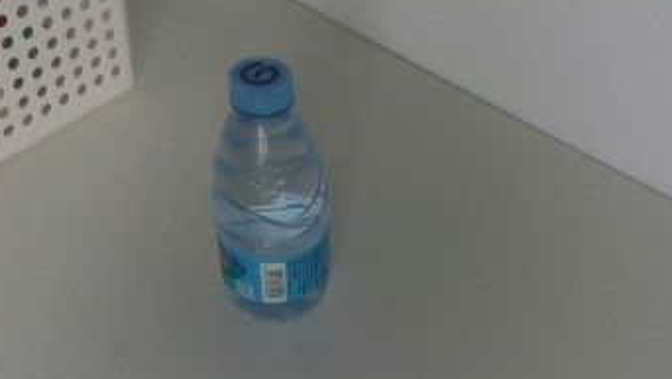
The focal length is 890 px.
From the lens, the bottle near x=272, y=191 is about 18.4 inches away.
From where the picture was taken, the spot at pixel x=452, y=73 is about 27.2 inches away.
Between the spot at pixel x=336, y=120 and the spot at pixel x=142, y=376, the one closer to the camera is the spot at pixel x=142, y=376.
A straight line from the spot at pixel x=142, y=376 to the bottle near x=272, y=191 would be 5.4 inches long.
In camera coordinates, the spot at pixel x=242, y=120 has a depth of 17.7 inches.
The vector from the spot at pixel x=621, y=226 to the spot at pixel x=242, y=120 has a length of 11.8 inches.
